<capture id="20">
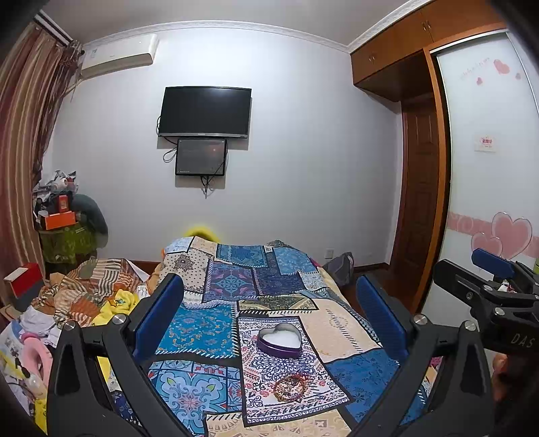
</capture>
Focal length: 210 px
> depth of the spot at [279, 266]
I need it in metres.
0.97 meters
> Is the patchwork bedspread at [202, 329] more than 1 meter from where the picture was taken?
no
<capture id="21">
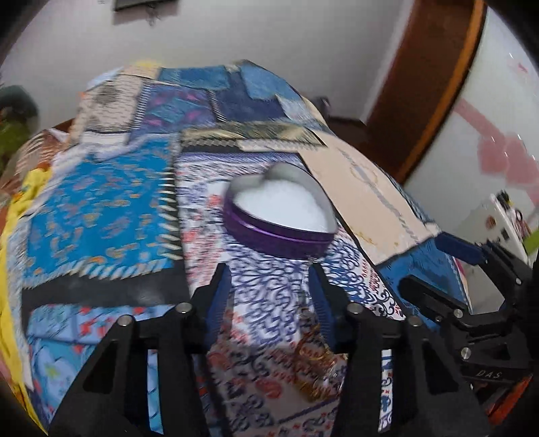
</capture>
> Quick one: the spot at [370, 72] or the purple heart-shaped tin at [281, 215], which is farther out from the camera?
the spot at [370, 72]
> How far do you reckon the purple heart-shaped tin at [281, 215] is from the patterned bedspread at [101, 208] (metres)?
0.19 meters
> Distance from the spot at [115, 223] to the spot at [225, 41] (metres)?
1.38 meters
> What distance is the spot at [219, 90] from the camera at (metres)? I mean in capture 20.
1.40 meters
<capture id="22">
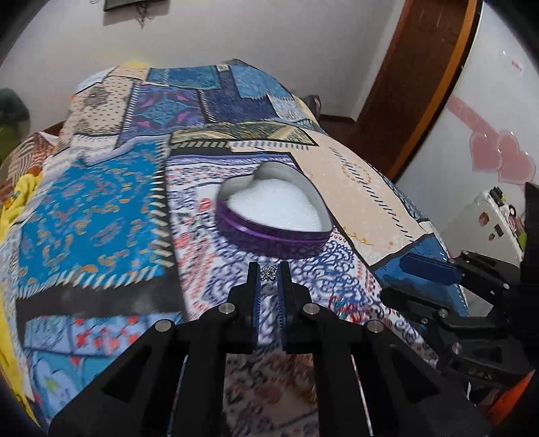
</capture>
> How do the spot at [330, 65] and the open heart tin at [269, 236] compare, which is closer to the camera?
the open heart tin at [269, 236]
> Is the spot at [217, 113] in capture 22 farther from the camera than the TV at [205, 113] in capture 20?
no
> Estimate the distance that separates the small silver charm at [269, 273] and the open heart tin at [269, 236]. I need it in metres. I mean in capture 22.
0.03 meters
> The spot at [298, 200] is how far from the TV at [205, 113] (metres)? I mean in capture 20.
1.07 meters
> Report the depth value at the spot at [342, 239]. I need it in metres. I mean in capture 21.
0.20 meters
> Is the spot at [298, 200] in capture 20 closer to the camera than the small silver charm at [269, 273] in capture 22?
no
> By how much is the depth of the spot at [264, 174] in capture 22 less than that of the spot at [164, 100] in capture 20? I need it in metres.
1.10 meters
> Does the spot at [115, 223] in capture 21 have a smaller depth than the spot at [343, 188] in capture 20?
yes
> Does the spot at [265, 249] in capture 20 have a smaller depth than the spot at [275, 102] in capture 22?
no
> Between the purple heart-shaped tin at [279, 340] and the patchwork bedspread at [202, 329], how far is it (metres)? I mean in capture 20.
0.19 meters
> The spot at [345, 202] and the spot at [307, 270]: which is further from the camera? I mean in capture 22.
the spot at [345, 202]
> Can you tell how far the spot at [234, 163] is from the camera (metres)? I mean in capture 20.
1.61 meters
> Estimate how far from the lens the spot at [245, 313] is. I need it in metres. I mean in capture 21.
0.13 meters
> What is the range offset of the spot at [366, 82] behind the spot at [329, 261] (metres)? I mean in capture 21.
1.38 meters
